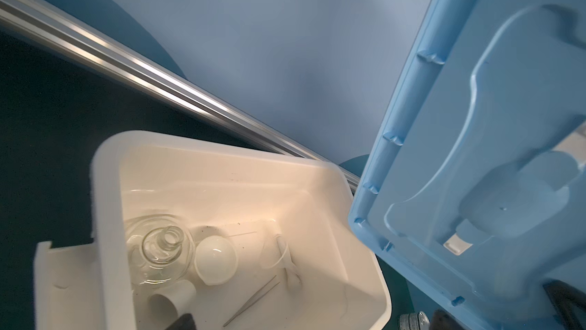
Input: On a round trip from its current spot to the lid at (x=500, y=201) and back, does the gripper's return leg head left in the camera view?
Output: yes
Input: Rotate the picture 90 degrees clockwise: which edge, top or bottom, is the lid at (x=500, y=201) now closer to?
Output: bottom
